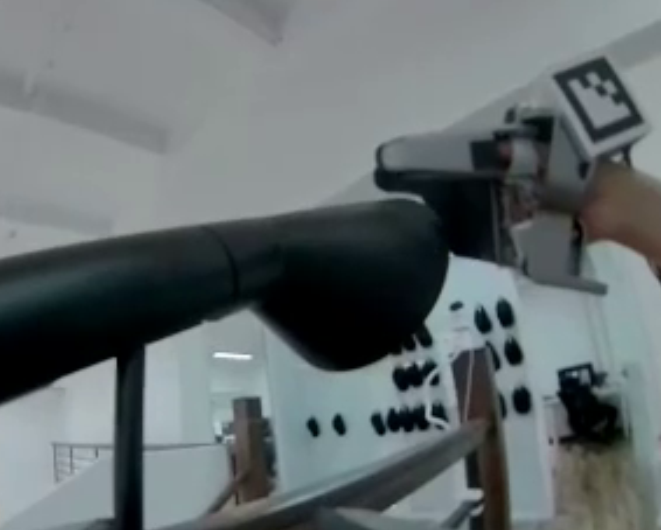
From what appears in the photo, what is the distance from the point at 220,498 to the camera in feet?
5.828

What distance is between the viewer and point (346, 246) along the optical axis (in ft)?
0.694

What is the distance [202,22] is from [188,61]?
40.1 centimetres

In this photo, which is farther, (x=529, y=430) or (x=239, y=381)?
(x=239, y=381)

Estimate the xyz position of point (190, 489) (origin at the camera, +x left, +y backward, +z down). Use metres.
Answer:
(0.752, -1.669, 1.311)

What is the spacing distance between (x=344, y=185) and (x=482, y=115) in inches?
30.71

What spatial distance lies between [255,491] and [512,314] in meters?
2.778

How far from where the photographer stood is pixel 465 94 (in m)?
1.759

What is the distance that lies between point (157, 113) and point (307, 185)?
197.6cm

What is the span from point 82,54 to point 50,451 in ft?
22.307

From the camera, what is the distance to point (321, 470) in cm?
398.7

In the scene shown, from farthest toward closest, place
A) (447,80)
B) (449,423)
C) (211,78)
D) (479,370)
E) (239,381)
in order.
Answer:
1. (239,381)
2. (449,423)
3. (211,78)
4. (447,80)
5. (479,370)

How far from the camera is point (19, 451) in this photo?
4196 mm

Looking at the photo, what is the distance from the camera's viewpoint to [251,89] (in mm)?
2823

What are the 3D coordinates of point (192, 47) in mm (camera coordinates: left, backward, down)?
(981, -2622, -1830)

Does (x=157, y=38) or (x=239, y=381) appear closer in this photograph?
(x=157, y=38)

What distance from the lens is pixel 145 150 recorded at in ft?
10.770

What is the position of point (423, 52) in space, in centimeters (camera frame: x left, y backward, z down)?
(-55.3, -193.2, -114.8)

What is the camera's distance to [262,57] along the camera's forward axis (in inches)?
111.75

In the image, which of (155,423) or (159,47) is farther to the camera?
(155,423)

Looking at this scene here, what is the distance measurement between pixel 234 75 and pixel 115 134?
125.9 cm

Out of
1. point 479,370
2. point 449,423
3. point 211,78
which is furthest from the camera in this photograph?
point 449,423

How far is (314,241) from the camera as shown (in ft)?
0.667
